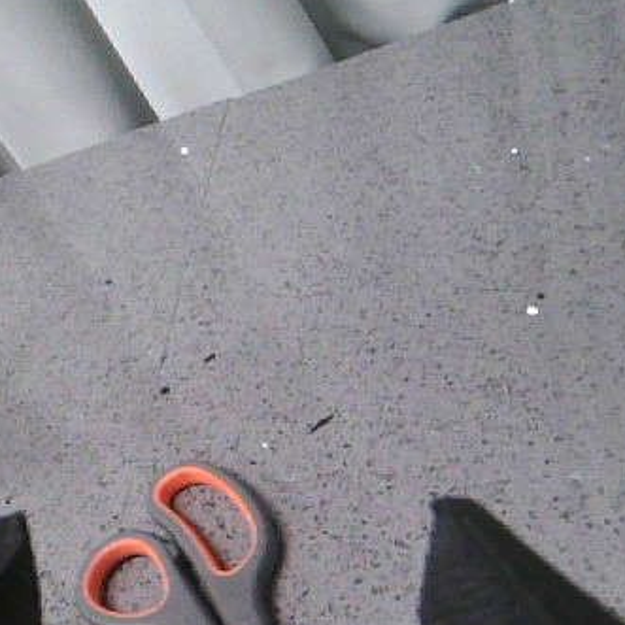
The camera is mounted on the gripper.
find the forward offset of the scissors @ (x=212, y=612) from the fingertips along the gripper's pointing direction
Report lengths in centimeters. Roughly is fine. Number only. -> 17
